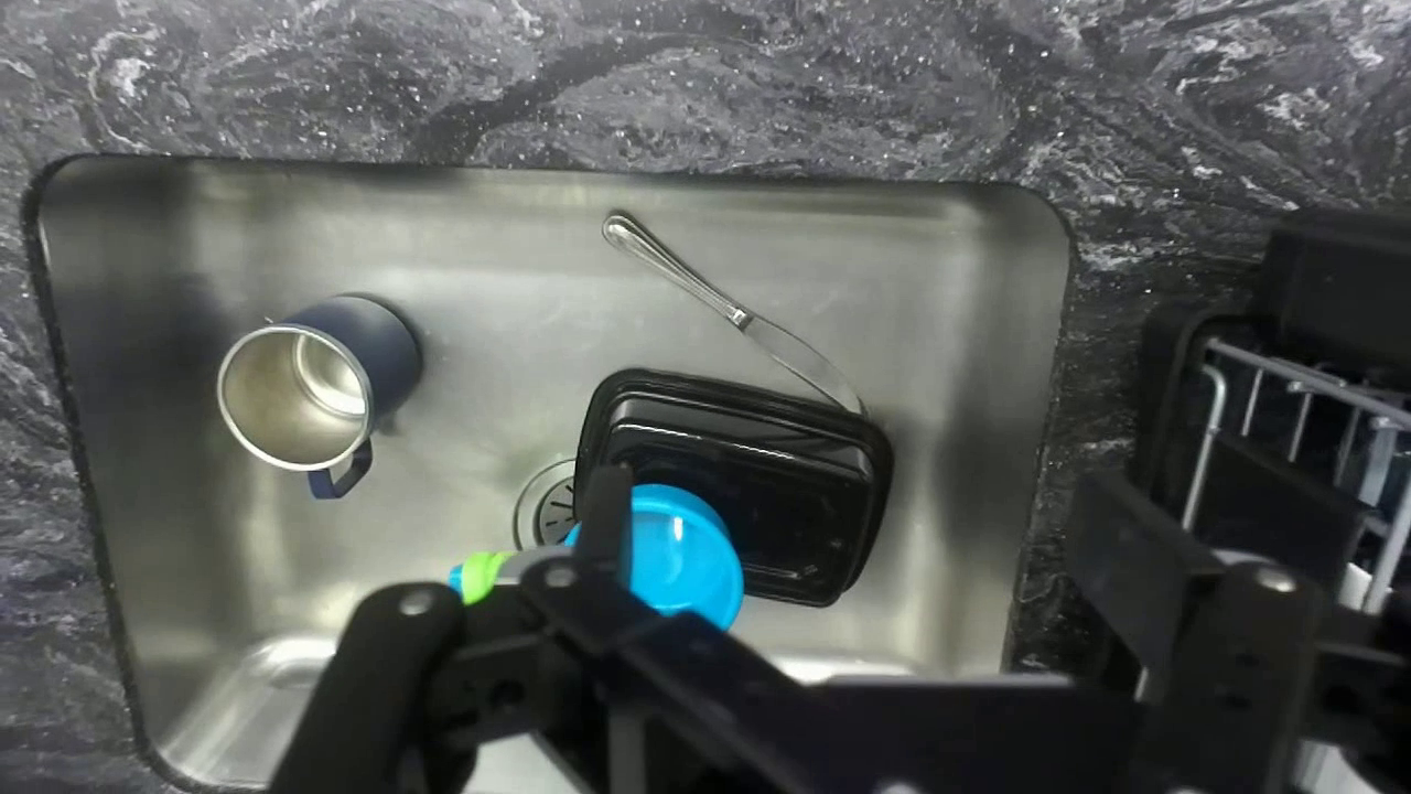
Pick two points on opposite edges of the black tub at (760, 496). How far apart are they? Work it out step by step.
Real size ≈ 21.3 cm
Edge pixels: (580, 442), (879, 525)
Size in pixels = sqrt((879 - 580)^2 + (525 - 442)^2) = 310 px
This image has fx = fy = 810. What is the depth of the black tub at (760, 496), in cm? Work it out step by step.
Distance = focal length * real size / size in pixels = 810 * 21.3 / 310 = 55.7 cm
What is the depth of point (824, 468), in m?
0.532
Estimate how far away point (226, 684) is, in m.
0.589
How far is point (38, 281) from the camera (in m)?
0.421
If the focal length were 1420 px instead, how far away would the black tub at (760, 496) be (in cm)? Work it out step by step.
Distance = focal length * real size / size in pixels = 1420 * 21.3 / 310 = 97.6 cm
